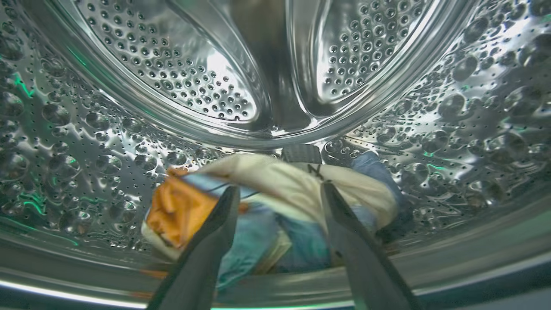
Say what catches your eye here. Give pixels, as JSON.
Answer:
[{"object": "clothes", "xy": [181, 211]}]

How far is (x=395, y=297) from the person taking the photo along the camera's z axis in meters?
0.057

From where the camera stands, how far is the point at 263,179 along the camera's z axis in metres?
0.179

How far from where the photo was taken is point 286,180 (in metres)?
0.175

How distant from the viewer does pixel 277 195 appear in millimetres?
170

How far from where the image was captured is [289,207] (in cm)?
16.5
